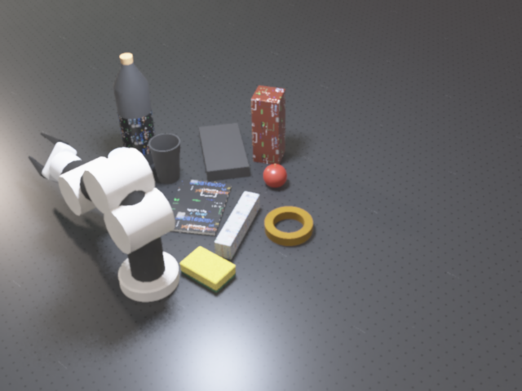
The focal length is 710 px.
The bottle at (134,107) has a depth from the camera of 5.8 feet.
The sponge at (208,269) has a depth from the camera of 5.1 feet.
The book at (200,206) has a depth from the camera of 5.8 feet.
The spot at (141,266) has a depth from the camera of 4.9 feet.
